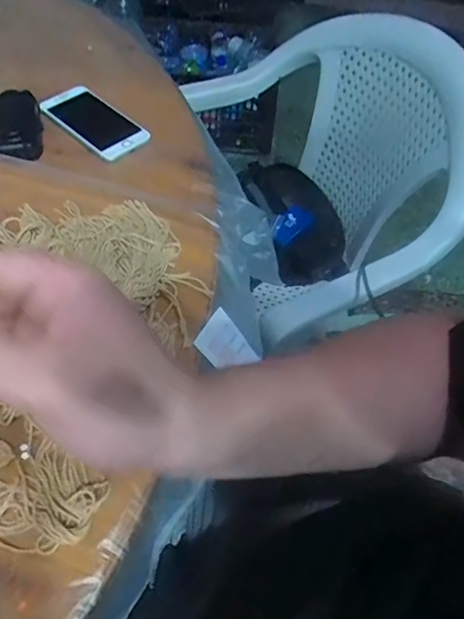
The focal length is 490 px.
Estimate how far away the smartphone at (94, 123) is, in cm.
55.1
